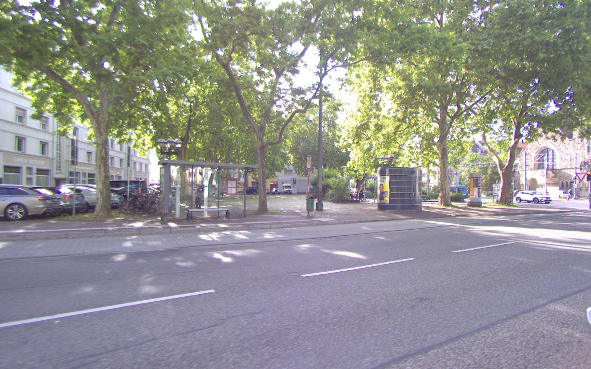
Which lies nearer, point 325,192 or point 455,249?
point 455,249

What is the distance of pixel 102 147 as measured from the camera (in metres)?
14.5

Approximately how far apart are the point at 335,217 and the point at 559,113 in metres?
28.9

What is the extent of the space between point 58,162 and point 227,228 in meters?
41.8

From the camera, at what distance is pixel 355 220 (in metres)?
15.4

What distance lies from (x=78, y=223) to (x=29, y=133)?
34286 millimetres

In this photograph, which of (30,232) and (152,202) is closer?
(30,232)

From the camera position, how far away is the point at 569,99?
70.4 feet

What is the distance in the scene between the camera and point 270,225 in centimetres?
1322

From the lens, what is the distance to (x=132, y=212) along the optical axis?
16164 millimetres

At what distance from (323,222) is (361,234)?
3903mm

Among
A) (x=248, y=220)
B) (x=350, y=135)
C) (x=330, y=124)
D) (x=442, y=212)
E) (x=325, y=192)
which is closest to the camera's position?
(x=248, y=220)

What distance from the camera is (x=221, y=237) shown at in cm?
988

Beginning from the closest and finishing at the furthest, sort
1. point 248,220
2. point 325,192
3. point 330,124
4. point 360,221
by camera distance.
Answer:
1. point 248,220
2. point 360,221
3. point 325,192
4. point 330,124

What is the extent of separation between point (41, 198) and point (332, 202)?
60.1 feet

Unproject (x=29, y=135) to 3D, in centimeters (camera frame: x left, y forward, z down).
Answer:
(3022, 3597, -541)

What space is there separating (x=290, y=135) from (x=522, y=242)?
217 feet

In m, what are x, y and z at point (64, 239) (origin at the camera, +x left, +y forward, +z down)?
(6.60, 9.03, 1.50)

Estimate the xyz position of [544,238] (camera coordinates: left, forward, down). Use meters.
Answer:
(-7.39, 9.24, 1.54)

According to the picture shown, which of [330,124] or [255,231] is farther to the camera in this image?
[330,124]

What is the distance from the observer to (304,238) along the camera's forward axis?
9.90 metres

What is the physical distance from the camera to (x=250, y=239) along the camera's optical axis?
969 centimetres

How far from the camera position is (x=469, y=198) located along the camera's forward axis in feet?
88.6
